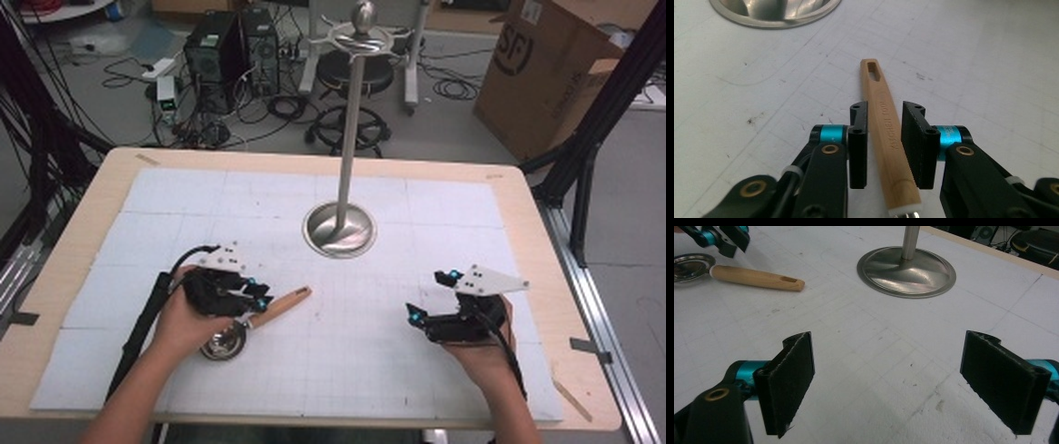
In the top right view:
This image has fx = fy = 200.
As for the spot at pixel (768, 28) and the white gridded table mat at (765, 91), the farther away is the spot at pixel (768, 28).
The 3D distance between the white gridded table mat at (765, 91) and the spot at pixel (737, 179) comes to 6.8 centimetres.
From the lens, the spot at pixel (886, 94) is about 15.1 centimetres away.
